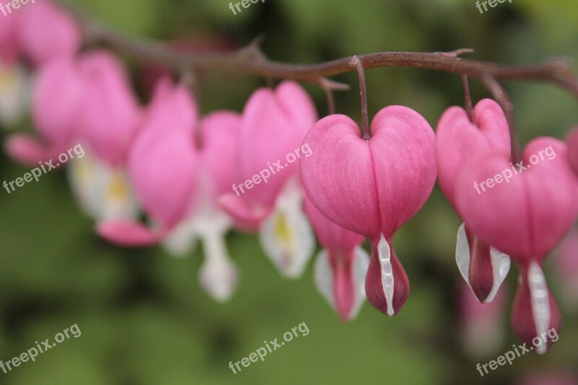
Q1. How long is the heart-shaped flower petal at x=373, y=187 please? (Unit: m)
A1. 0.021m

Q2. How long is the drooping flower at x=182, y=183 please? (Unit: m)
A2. 0.030m

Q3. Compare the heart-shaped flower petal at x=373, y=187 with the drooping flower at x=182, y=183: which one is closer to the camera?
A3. The heart-shaped flower petal

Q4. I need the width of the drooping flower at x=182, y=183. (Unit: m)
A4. 0.019m

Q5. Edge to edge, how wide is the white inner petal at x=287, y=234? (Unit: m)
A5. 0.007m

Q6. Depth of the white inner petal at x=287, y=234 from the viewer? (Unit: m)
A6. 0.133m

